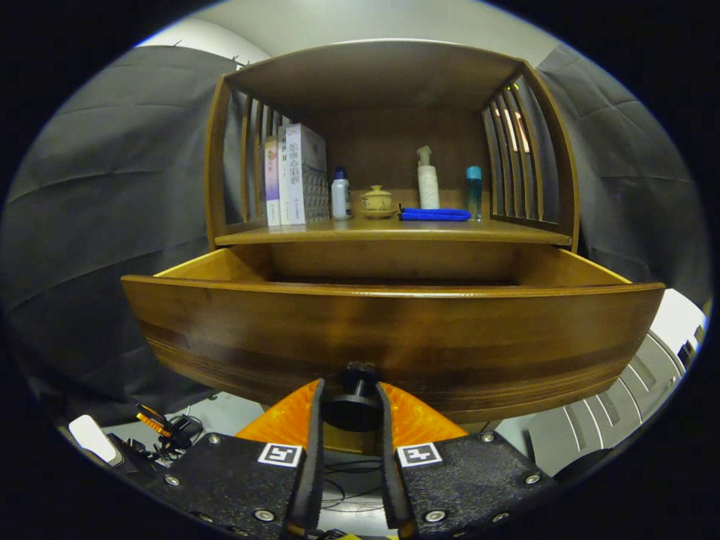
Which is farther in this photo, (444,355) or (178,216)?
(178,216)

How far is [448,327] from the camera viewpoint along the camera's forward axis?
0.132 m

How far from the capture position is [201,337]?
179mm

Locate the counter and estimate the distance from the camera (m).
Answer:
(388, 230), 0.298 m

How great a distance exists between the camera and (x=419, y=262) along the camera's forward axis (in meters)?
0.431

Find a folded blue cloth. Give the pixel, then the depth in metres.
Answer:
(433, 214), 0.458 metres

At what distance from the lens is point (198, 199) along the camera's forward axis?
0.818m

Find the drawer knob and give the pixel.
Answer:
[350, 405]

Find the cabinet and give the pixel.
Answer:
(388, 67)

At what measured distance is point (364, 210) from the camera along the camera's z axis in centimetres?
53.5

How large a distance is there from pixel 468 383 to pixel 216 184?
44.0 cm

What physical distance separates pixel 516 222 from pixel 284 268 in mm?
493

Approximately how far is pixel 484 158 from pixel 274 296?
686mm

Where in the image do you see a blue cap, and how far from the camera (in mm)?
(474, 173), 481 mm

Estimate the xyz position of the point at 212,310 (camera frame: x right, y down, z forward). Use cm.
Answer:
(-11.3, 3.4, 16.2)

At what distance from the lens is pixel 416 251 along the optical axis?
0.426m

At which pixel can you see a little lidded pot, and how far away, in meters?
[378, 200], 0.510 meters

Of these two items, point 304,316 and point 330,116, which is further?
point 330,116

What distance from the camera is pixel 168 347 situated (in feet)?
0.668

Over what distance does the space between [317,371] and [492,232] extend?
27.6cm

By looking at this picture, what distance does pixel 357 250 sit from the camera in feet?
1.454

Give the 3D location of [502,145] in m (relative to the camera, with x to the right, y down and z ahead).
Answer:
(0.331, -0.334, 0.427)

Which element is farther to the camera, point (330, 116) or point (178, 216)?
point (178, 216)
